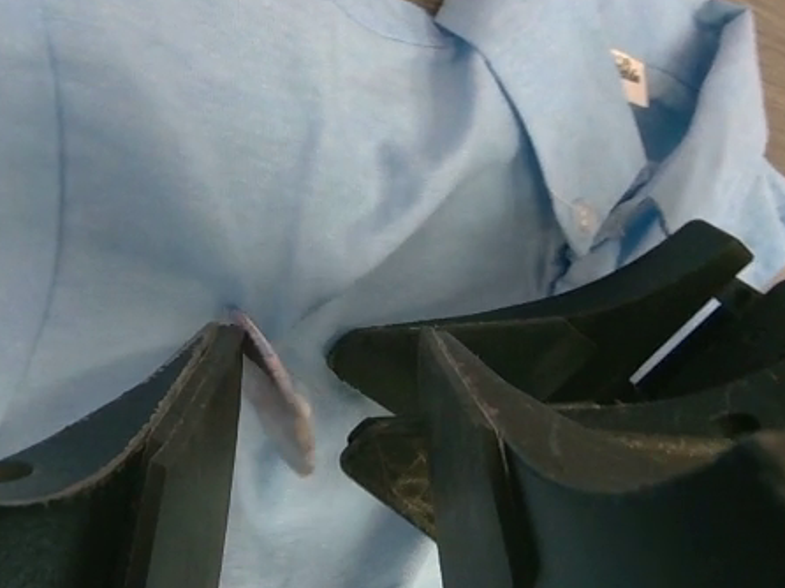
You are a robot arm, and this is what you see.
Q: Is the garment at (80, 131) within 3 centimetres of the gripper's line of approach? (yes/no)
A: no
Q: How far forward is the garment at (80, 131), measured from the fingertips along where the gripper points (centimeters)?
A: 2.9
